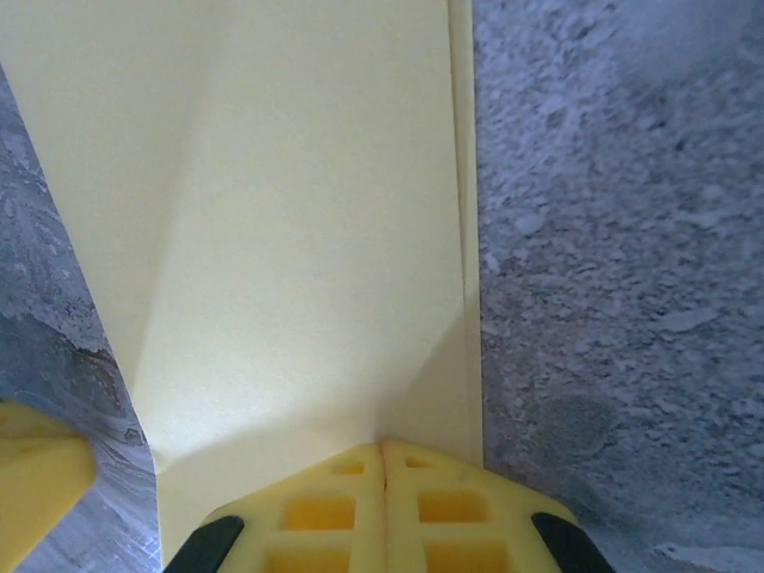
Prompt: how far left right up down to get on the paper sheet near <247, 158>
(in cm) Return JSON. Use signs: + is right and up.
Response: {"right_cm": -2, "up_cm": 6}

